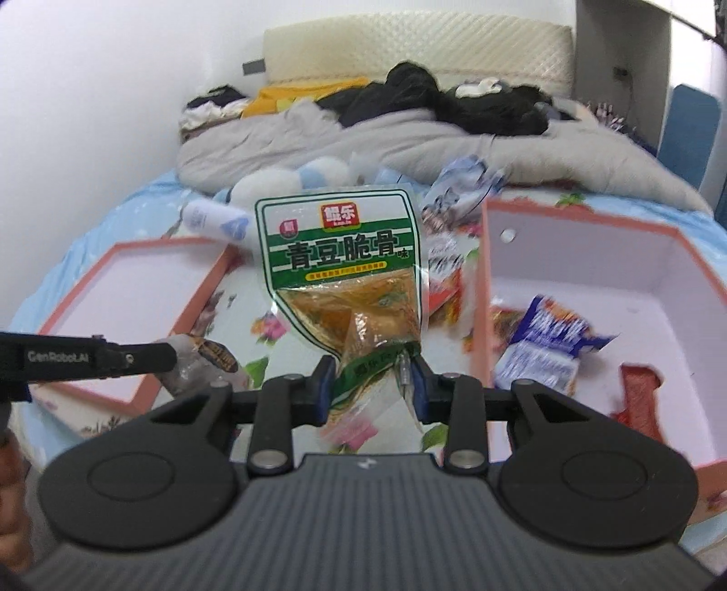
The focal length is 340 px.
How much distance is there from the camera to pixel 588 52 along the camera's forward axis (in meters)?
1.299

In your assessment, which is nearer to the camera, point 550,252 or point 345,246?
point 345,246

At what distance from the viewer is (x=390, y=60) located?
5.174ft

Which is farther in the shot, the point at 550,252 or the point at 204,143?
the point at 204,143

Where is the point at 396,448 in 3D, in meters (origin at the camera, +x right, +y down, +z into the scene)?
(0.024, 0.146, 0.271)

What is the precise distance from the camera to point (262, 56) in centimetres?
171.3

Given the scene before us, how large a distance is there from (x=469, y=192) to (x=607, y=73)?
183.8 cm

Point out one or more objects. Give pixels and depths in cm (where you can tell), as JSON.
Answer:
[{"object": "pink box", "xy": [681, 268]}, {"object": "grey quilt", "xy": [409, 145], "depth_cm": 68.3}, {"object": "green snack pouch", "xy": [345, 272], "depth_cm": 15.5}, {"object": "dark label", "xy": [217, 354]}, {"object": "blue-white packet", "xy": [545, 345], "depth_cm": 30.1}, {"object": "red packet", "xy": [640, 400], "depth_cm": 22.0}]

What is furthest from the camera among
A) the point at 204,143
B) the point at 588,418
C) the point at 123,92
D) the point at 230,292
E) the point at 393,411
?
the point at 123,92

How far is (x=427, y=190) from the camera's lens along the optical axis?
1.982 ft

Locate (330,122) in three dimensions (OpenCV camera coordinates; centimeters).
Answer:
(-11.9, -48.7, 94.5)

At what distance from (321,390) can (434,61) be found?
1.946 metres

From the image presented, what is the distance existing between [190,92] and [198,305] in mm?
1942

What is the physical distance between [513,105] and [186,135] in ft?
5.759

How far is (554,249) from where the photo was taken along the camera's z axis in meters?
0.400

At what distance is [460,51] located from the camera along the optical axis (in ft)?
4.863

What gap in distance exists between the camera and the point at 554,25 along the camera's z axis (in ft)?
4.127

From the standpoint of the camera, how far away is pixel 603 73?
134.4 cm
